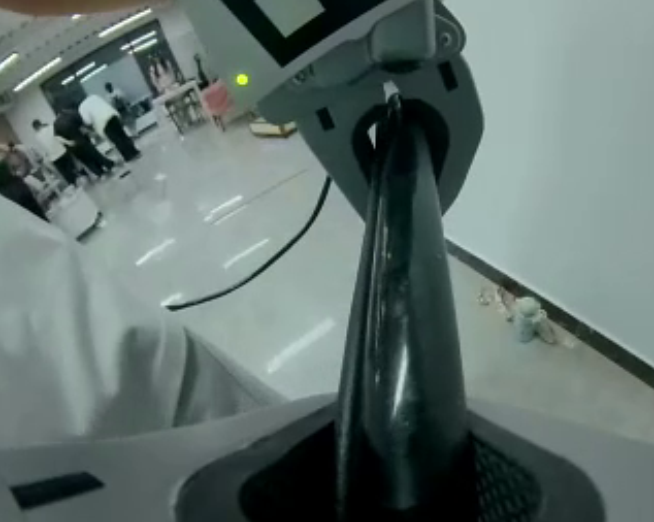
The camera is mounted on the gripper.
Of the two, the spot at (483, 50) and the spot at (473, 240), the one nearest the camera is the spot at (483, 50).
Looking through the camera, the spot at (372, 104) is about 145 mm away.
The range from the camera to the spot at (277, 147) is 3068 mm.
